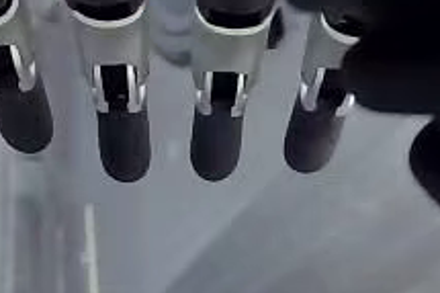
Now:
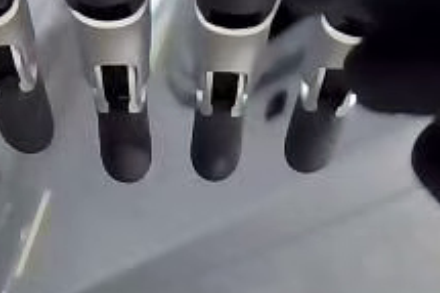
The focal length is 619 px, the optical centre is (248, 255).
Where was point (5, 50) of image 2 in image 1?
on the gripper
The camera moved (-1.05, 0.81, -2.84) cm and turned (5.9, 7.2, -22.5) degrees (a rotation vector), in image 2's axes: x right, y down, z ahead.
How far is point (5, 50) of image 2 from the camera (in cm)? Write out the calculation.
Match in image 1: it moves with the camera, so can't triangulate
Depth by eye: about 13.4 cm
